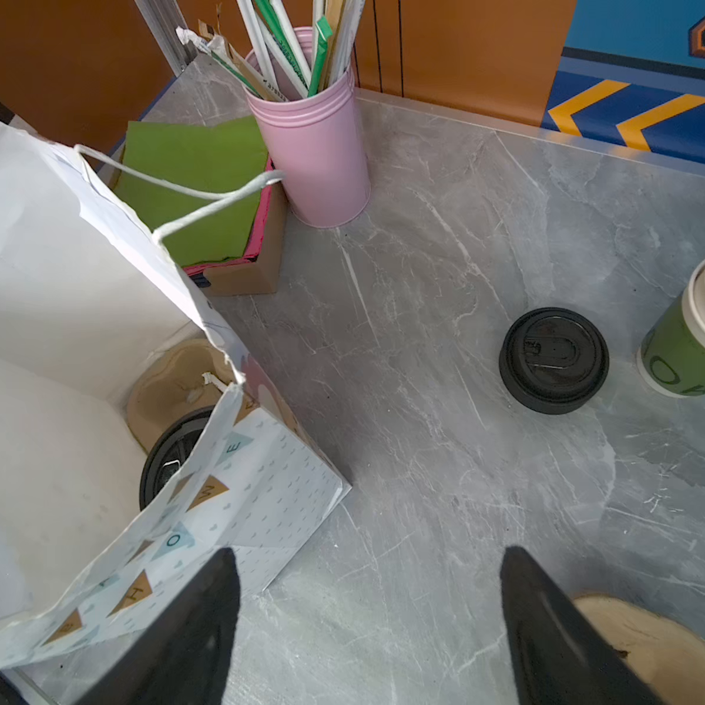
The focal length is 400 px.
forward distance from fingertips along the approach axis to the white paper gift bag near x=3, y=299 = 17.8 cm
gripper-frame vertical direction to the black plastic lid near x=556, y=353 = down
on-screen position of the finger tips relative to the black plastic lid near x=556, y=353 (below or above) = below
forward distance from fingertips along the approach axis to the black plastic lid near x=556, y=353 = 24.1 cm
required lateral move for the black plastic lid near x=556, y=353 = right
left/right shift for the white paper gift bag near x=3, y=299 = left by 23.0 cm
